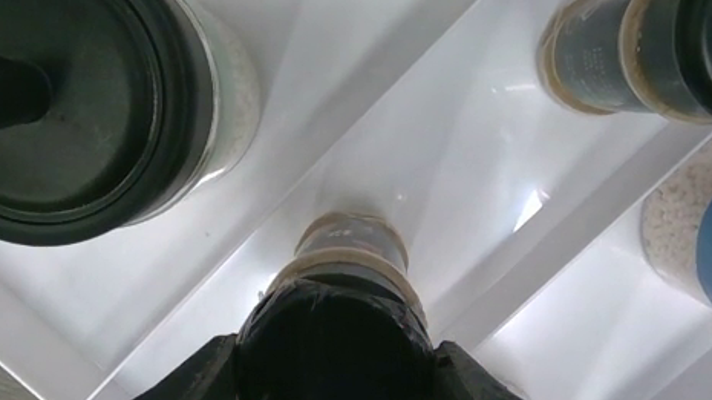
Query: fingertips—the jar at (62, 126) distance (centimeters)? Number only.
Result: 7.2
Query: fingertips—the white tray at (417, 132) distance (centimeters)? Number only.
Result: 11.4
